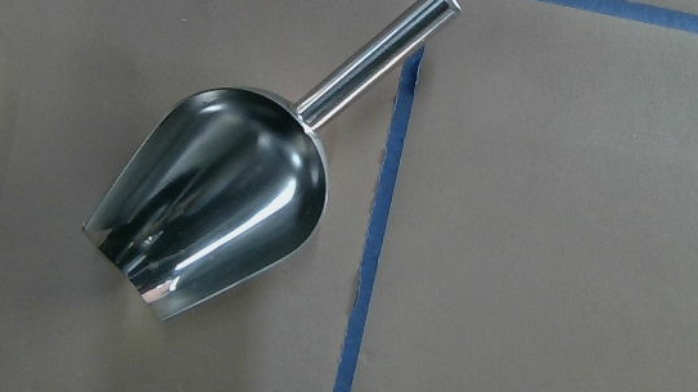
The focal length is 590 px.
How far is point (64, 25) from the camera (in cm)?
34.3
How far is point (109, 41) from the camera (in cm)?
34.3
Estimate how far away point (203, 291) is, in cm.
32.6
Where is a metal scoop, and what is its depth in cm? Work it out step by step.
Pixel: (210, 203)
Edges: (131, 283), (400, 14)
Size in pixels = √((400 − 131)² + (283 − 14)²) = 380 px
Real size ≈ 21.3 cm
Depth = focal length × real size / size in pixels = 590 × 21.3 / 380 = 33.1 cm
